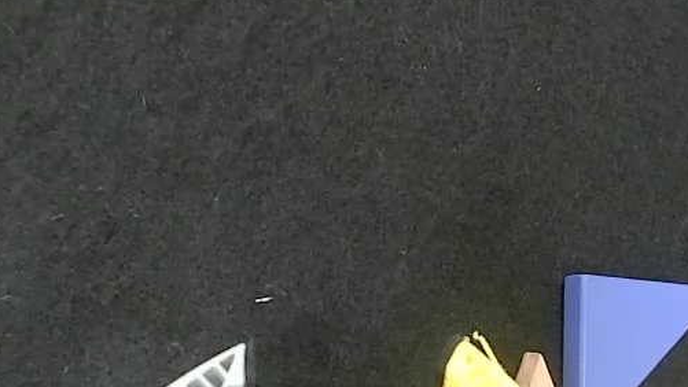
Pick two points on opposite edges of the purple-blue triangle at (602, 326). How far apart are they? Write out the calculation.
Actual span ≈ 3.3 cm
Endpoints: (563, 292), (653, 371)
Apparent span = √((653 - 563)² + (371 - 292)²) = 120 px
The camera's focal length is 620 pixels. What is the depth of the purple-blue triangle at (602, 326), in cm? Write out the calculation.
Distance from the camera = focal length × actual span / apparent span = 620 × 3.3 / 120 = 17.1 cm
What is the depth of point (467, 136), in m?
0.17
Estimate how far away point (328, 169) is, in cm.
16.5
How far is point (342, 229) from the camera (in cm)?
16.4
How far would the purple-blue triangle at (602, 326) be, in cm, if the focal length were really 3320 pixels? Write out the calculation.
Distance from the camera = focal length × actual span / apparent span = 3320 × 3.3 / 120 = 91.3 cm
